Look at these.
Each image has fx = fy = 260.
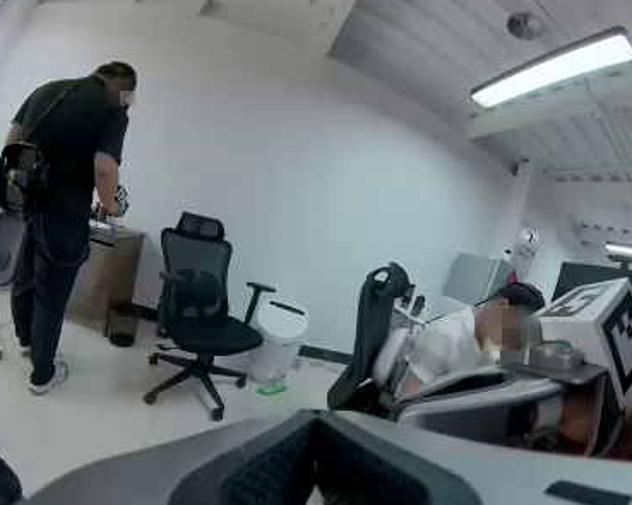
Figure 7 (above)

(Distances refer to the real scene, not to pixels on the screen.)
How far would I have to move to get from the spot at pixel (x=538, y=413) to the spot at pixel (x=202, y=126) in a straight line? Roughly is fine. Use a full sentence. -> Between the spot at pixel (x=538, y=413) and the spot at pixel (x=202, y=126), the distance is 2.4 metres.
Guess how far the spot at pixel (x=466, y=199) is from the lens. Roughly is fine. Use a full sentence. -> The distance between the lens and the spot at pixel (x=466, y=199) is 2.6 metres.
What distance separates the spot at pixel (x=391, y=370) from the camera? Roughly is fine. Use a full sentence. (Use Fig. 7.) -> The spot at pixel (x=391, y=370) appears at a camera distance of 1.0 metres.
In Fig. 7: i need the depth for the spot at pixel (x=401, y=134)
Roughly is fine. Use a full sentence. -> The camera sees the spot at pixel (x=401, y=134) at a depth of 2.3 metres.
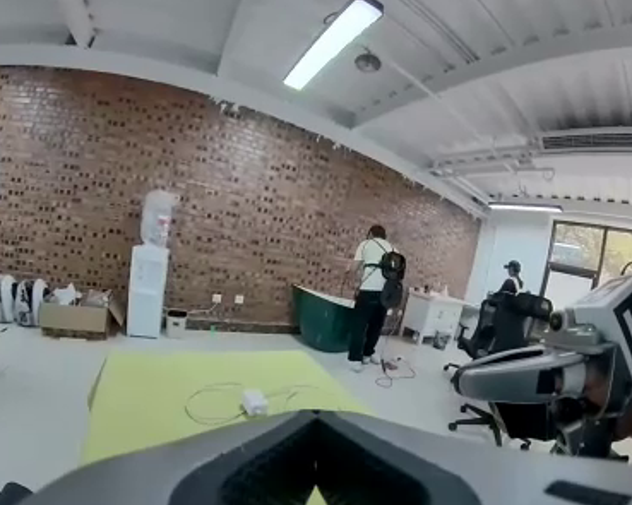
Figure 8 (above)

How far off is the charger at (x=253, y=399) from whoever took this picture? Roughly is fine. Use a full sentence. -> Seen from the camera, the charger at (x=253, y=399) lies at a depth of 0.5 metres.
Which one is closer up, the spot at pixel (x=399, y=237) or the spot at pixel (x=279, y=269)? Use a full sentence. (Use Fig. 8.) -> Of the spot at pixel (x=399, y=237) and the spot at pixel (x=279, y=269), the one in front from the camera's view is the spot at pixel (x=279, y=269).
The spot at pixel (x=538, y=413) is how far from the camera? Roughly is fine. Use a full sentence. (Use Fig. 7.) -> Looking through the camera, the spot at pixel (x=538, y=413) is about 0.1 metres away.
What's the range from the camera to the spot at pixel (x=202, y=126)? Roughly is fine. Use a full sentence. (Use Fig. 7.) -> The spot at pixel (x=202, y=126) has a depth from the camera of 1.9 metres.
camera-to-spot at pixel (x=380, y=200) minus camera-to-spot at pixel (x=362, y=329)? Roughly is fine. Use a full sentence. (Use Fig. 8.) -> With the spot at pixel (x=362, y=329) set to zero depth, the spot at pixel (x=380, y=200) sits at 1.1 metres.
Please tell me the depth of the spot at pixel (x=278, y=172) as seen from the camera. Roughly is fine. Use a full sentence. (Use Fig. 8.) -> The spot at pixel (x=278, y=172) sits 2.8 metres from the camera.
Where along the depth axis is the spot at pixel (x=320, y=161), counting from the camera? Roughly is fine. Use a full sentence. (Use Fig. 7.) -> The camera depth at the spot at pixel (x=320, y=161) is 2.2 metres.
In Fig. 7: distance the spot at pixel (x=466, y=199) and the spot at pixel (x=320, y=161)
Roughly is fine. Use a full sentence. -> A string stretched from the spot at pixel (x=466, y=199) to the spot at pixel (x=320, y=161) would measure 1.7 metres.
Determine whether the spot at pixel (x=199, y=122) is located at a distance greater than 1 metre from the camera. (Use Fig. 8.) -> yes
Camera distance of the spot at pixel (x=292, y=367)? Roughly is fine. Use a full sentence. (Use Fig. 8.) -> The distance between the lens and the spot at pixel (x=292, y=367) is 0.7 metres.
